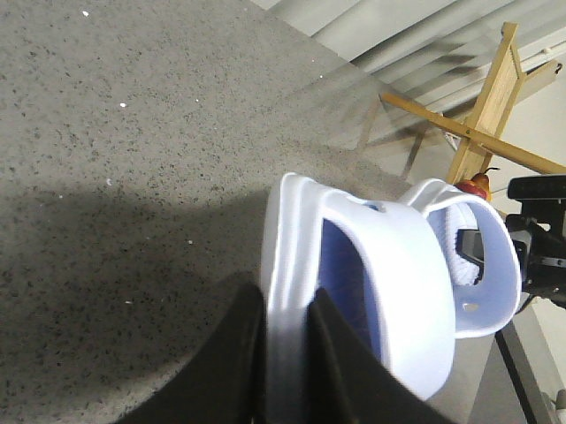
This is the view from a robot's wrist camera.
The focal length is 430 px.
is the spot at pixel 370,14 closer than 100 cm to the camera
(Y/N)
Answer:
Y
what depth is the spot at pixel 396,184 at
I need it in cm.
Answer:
81
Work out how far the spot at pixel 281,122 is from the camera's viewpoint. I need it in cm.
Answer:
50
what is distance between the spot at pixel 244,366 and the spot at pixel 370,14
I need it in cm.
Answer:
70
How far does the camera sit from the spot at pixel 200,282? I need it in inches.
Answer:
12
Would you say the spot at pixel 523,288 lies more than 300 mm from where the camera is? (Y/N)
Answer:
Y
